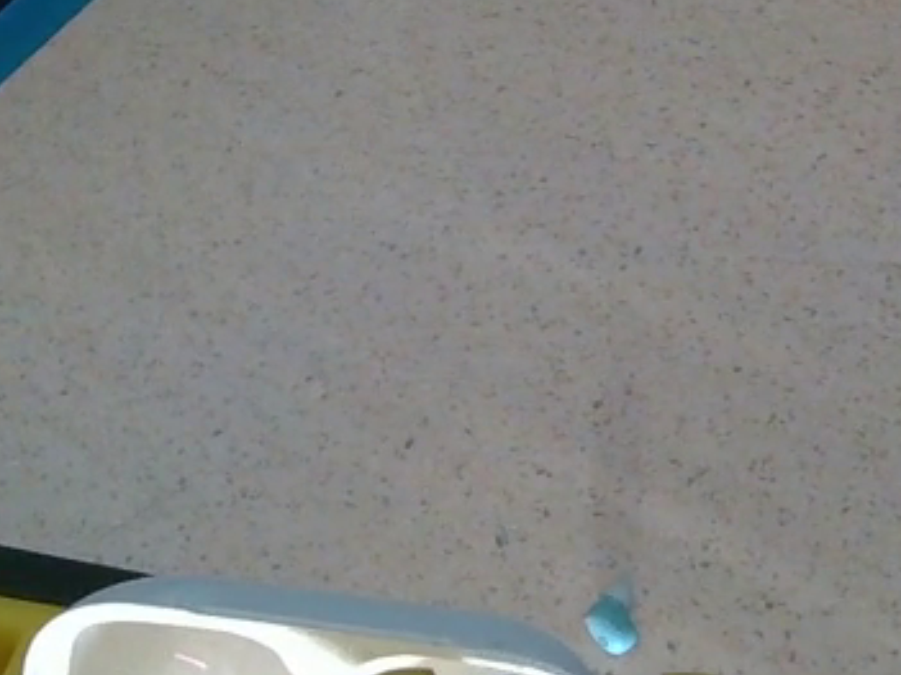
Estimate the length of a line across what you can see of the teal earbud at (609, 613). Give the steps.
True size: about 2.4 cm
Edge pixels: (606, 591), (615, 654)
Apparent size = sqrt((615 - 606)^2 + (654 - 591)^2) = 64 px
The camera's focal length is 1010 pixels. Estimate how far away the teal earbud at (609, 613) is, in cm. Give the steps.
Distance = focal length * true size / apparent size = 1010 * 2.4 / 64 = 37.9 cm
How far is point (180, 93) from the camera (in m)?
0.600
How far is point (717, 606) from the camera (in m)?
0.389
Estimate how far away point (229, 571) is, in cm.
43.2
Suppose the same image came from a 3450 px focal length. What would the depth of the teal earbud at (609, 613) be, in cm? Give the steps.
Distance = focal length * true size / apparent size = 3450 * 2.4 / 64 = 129.4 cm
